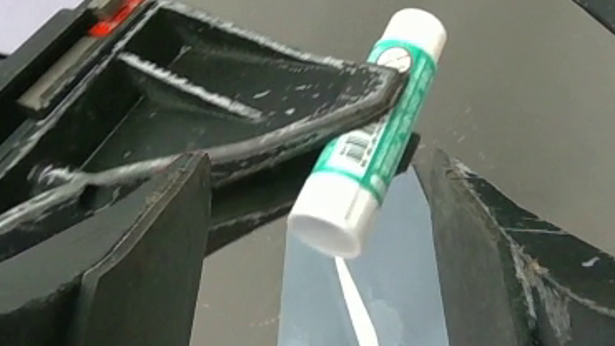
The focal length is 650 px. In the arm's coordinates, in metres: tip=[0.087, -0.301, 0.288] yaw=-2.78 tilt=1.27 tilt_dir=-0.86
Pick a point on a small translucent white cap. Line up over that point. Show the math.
Small translucent white cap: at (331, 218)
Spot straight below the gripper: (342, 173)
Gap right in the picture ≈ 0.000 m
Gap up in the picture ≈ -0.011 m
Picture right, in the arm's axes = (cos(yaw), sin(yaw)) = (cos(-2.78), sin(-2.78)) = (-0.935, -0.354)
Picture up, in the arm's axes = (-sin(yaw), cos(yaw)) = (0.354, -0.935)
Move = gap right · picture right + gap up · picture up = 0.000 · (-0.935, -0.354) + (-0.011) · (0.354, -0.935) = (-0.004, 0.010) m
New position = tip + move = (0.087, -0.301) + (-0.004, 0.010) = (0.083, -0.291) m
Distance to move = √((-0.004)² + 0.010²) = 0.011 m
Lined up already (within 0.02 m)? 0.011 < 0.02, so yes
